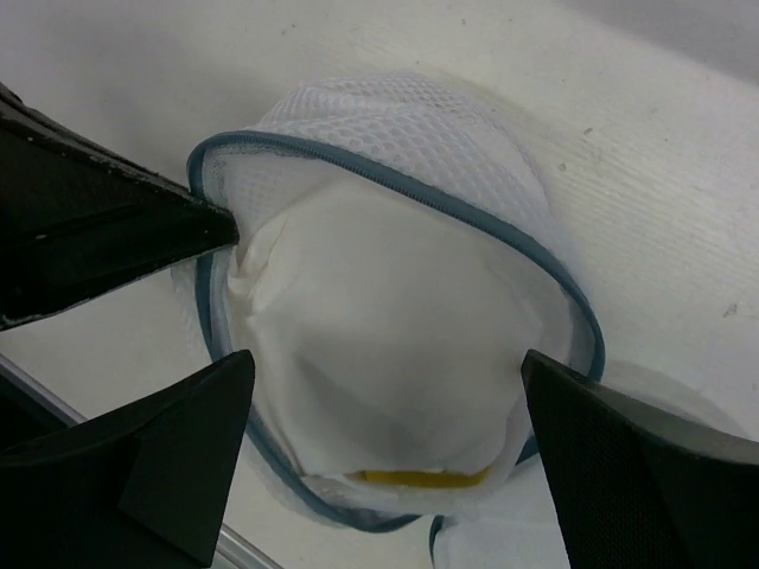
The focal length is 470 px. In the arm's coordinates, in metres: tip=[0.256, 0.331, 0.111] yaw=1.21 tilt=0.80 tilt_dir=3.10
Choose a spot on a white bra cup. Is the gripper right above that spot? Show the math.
White bra cup: pixel (391, 344)
Spot straight below the gripper: (399, 336)
Offset right in the picture ≈ -0.003 m
Offset up in the picture ≈ -0.003 m
Picture right, in the arm's axes = (cos(yaw), sin(yaw)) = (cos(1.21), sin(1.21)) = (0.353, 0.936)
Picture up, in the arm's axes = (-sin(yaw), cos(yaw)) = (-0.936, 0.353)
Move = offset right × picture right + offset up × picture up = -0.003 × (0.353, 0.936) + (-0.003) × (-0.936, 0.353) = (0.002, -0.004) m
New position = tip + move = (0.256, 0.331) + (0.002, -0.004) = (0.258, 0.327) m
Length of the move = √(0.002² + (-0.004)²) = 0.004 m
Lined up (within 0.02 m)? 0.004 < 0.02, so yes
